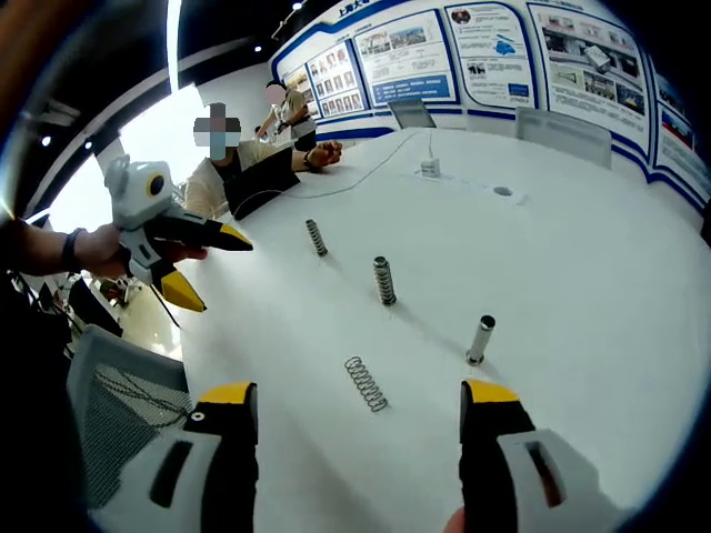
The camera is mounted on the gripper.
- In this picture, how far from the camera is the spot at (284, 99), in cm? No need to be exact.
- About 173 cm
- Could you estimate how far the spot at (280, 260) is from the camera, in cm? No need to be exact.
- About 36 cm
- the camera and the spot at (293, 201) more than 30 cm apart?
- Yes
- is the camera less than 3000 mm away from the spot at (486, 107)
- Yes
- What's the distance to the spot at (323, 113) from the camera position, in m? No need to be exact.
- About 2.99 m
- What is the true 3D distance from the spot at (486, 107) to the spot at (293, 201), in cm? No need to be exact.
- About 199 cm
